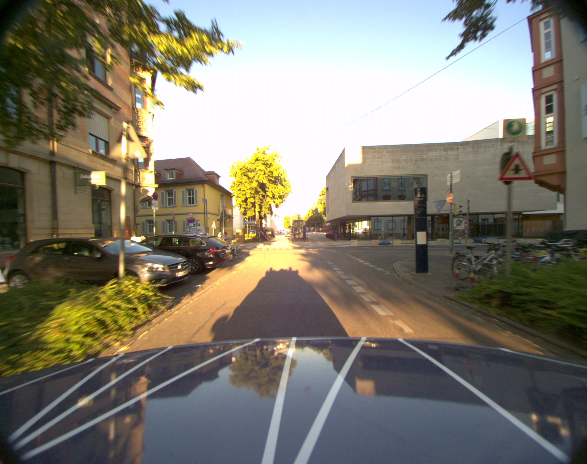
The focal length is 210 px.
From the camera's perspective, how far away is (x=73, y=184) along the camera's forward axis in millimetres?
8927

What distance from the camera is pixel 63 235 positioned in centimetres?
852

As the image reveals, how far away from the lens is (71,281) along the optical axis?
4835mm

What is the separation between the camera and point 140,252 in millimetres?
6373

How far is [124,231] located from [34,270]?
724 centimetres

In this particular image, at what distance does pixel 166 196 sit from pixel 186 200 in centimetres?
311

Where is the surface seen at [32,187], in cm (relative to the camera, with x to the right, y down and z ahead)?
(-977, -175, 768)

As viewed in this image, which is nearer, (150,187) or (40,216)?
(40,216)

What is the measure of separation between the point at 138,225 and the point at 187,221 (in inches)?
450

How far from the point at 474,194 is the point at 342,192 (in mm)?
13510

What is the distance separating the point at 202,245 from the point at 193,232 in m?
16.1

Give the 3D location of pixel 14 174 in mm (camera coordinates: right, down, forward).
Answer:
(-9969, -2117, 7342)

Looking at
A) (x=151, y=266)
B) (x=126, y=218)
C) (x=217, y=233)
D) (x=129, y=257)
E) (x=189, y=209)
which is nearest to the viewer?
(x=151, y=266)

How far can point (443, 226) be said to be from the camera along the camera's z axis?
40417 millimetres

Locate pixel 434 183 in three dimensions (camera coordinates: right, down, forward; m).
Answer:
(14.82, -5.43, 21.93)

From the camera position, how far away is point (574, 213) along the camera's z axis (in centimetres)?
769

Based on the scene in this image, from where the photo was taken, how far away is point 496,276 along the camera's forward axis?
189 inches

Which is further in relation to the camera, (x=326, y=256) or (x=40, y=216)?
(x=326, y=256)

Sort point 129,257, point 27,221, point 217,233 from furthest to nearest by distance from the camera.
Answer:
point 217,233 → point 27,221 → point 129,257

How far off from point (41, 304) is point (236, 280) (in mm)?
4432

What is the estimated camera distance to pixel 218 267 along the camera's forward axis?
7633mm

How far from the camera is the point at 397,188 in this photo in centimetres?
3450
